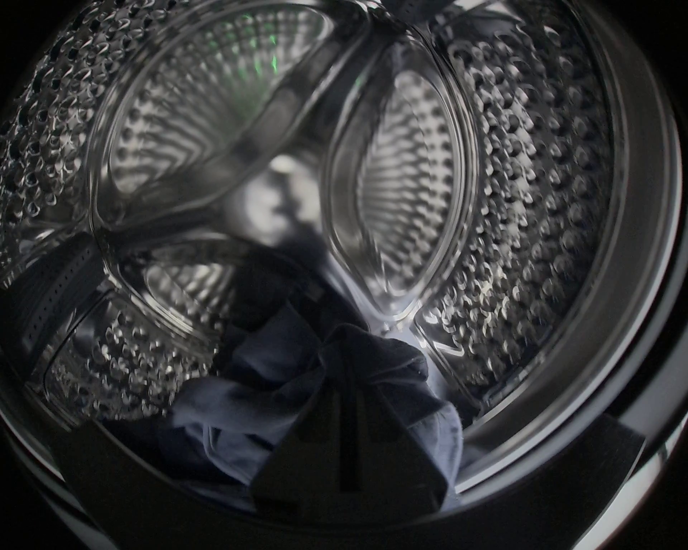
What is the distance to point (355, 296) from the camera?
248 mm

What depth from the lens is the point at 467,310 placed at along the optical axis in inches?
8.63

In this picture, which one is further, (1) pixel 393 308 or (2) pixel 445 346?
(1) pixel 393 308

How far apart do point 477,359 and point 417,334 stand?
0.323ft

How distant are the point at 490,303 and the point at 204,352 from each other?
39.8 centimetres

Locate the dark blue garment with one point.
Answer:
(251, 357)

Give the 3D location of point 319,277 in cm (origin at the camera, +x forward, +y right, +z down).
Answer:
(21.5, -2.8, 0.3)

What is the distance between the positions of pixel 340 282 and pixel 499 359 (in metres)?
0.213

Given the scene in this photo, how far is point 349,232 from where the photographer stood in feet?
0.622

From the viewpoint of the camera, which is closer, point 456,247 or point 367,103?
point 367,103

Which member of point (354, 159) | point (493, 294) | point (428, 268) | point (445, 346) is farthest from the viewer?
point (428, 268)

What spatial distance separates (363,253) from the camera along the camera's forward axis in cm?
21.2

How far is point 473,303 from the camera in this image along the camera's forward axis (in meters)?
0.214

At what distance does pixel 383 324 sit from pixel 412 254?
0.397 feet

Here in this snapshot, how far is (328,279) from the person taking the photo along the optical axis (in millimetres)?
219

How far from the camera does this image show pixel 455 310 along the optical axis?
0.771 ft

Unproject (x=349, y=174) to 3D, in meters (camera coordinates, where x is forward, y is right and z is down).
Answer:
(0.158, 0.005, -0.092)

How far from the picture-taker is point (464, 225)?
234 millimetres
